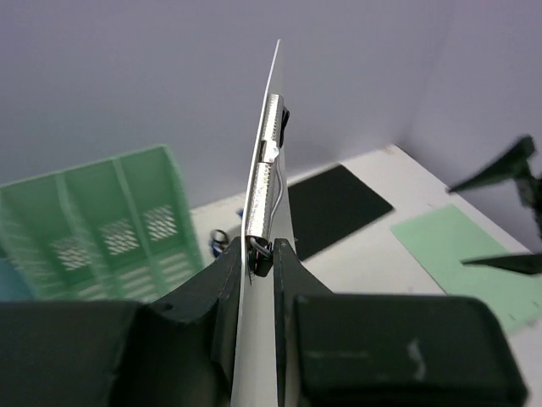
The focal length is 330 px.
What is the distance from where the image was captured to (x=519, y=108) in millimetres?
752

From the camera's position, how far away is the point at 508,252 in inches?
29.98

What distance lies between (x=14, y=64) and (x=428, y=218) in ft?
2.851

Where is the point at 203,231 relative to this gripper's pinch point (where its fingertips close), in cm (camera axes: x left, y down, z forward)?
(15.5, 3.7, 61.5)

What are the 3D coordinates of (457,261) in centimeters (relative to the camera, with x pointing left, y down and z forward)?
(-41.5, 12.1, 73.8)

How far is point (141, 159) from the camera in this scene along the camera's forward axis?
0.532 m

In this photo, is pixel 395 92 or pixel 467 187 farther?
pixel 395 92

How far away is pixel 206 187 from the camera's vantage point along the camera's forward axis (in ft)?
2.599

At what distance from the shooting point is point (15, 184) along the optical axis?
45.9cm

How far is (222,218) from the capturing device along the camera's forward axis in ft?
2.605

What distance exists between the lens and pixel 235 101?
67.9 centimetres

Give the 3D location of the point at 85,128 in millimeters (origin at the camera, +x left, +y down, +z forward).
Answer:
(327, -137, 569)

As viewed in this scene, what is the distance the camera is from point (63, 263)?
23.54 inches

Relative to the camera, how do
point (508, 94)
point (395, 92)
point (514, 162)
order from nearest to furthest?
point (514, 162) → point (508, 94) → point (395, 92)

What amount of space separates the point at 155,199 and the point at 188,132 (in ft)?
0.525

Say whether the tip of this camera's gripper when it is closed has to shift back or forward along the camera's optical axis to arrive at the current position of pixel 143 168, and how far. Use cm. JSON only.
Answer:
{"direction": "forward", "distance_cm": 39.5}

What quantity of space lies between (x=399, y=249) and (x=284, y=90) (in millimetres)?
440

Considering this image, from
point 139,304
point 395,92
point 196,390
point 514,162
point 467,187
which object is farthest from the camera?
point 395,92

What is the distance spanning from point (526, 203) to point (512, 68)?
528 millimetres

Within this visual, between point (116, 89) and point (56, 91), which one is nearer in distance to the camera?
point (56, 91)

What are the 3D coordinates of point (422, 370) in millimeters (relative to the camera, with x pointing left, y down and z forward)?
(-14, 15, 30)

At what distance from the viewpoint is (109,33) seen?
497 mm

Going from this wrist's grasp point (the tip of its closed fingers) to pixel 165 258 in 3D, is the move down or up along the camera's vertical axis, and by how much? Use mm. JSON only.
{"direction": "down", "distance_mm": 90}

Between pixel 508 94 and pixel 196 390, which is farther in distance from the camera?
pixel 508 94

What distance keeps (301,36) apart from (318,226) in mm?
411

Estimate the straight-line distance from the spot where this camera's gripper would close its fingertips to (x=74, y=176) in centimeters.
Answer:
45.9

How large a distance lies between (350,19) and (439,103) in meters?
0.412
